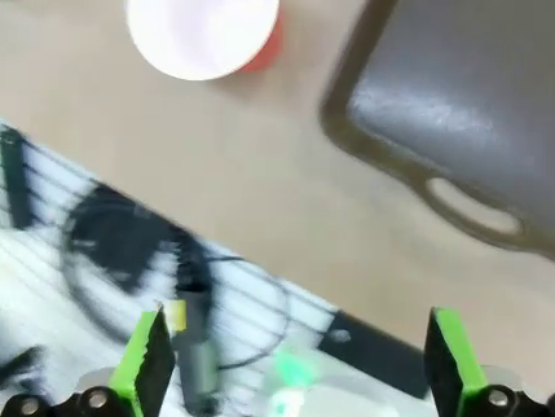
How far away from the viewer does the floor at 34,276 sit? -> 26 inches.
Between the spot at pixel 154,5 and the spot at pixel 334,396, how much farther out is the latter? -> 10 inches.
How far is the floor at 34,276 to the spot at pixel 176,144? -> 16 inches.
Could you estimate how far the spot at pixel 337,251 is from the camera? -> 15 inches.
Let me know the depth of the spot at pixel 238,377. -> 23 inches.
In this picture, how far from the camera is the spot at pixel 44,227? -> 25 inches.
